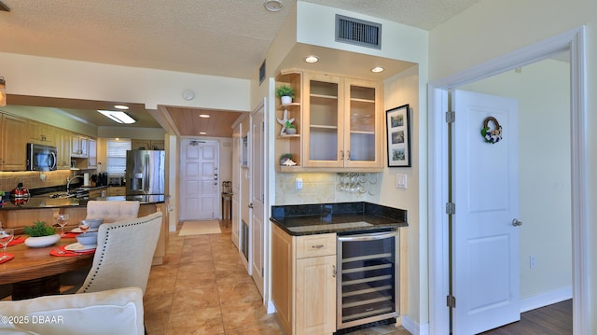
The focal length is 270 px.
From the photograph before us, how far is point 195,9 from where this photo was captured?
1.94m

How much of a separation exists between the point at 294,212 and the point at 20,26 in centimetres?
271

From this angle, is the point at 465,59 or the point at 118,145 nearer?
the point at 465,59

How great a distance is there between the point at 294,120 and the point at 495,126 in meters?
1.70

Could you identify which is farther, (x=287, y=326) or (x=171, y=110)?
(x=171, y=110)

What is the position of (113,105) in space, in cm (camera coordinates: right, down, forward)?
(-216, -72, 319)

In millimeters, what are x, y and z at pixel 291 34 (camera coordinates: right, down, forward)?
(-49, -942, 1931)

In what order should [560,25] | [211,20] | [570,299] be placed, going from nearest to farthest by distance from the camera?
1. [560,25]
2. [211,20]
3. [570,299]

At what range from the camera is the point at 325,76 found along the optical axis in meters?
2.41

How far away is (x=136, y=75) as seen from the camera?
304 cm

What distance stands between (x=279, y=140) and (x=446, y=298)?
1.91 meters

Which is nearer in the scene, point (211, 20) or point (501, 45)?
point (501, 45)

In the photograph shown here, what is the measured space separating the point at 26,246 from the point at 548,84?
4738 millimetres

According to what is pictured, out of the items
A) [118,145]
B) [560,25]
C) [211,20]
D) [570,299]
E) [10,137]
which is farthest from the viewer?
[118,145]

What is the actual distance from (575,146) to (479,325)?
1.67 meters

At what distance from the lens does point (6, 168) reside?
381 cm

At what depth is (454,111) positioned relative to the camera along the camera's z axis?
218 centimetres

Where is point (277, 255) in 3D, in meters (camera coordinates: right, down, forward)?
(-0.18, 0.77, 2.40)

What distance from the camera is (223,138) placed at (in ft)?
23.9

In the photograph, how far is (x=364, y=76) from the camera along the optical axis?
2.51m

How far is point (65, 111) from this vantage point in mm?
5145

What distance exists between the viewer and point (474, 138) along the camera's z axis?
87.8 inches

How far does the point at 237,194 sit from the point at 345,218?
2266 millimetres
